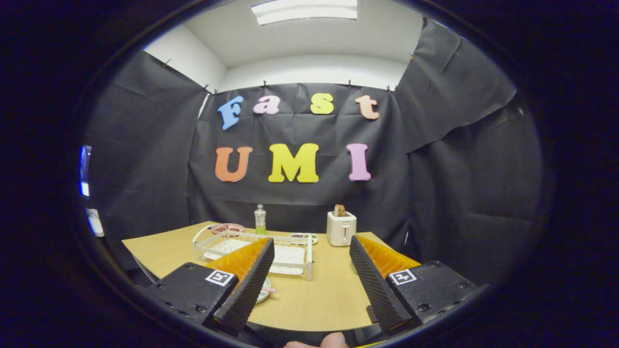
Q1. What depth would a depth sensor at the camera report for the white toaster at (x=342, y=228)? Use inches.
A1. 26.5 in.

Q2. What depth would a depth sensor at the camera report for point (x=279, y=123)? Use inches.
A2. 43.7 in.

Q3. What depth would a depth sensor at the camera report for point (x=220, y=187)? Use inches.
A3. 39.9 in.

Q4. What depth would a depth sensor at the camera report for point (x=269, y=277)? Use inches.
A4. 13.5 in.

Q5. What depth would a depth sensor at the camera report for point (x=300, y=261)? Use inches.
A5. 18.5 in.

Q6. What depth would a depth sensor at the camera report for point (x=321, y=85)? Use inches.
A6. 46.9 in.

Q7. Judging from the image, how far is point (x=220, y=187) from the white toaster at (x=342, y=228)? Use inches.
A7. 35.9 in.

